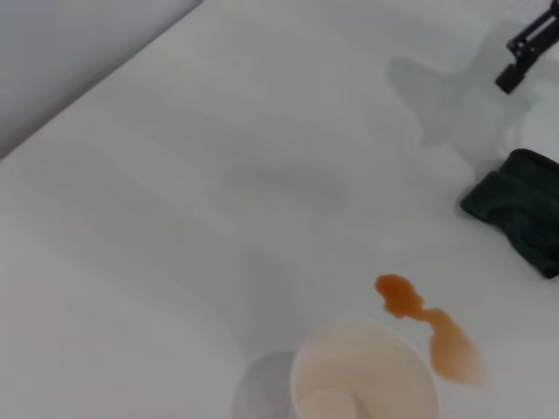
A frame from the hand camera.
Question: Compute the depth of the spot at pixel (x=404, y=72) in camera coordinates.
Answer: 54.3 centimeters

Question: How far does the spot at pixel (x=256, y=193) lie from the point of view of this shot?
Answer: 42.2 centimeters

Question: Range to the spot at pixel (x=270, y=320)?
Answer: 35.9 centimeters

Question: Need depth of the spot at pixel (x=337, y=305) from the camera.
Answer: 37.4 centimeters

